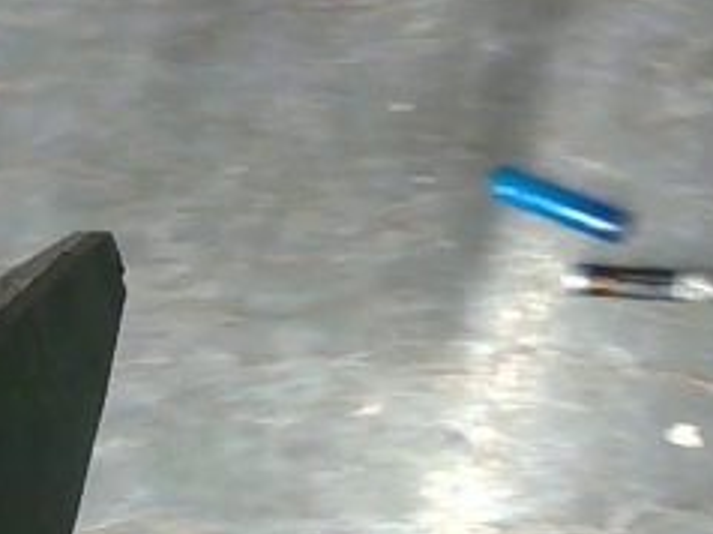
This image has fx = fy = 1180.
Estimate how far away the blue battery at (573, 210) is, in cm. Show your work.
True size ≈ 4.5 cm
Edges: (488, 178), (625, 230)
Size in pixels = √((625 − 488)² + (230 − 178)²) = 147 px
Depth = focal length × true size / size in pixels = 1180 × 4.5 / 147 = 36.1 cm
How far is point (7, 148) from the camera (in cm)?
44.4
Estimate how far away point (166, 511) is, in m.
0.391
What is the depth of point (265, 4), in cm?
41.4
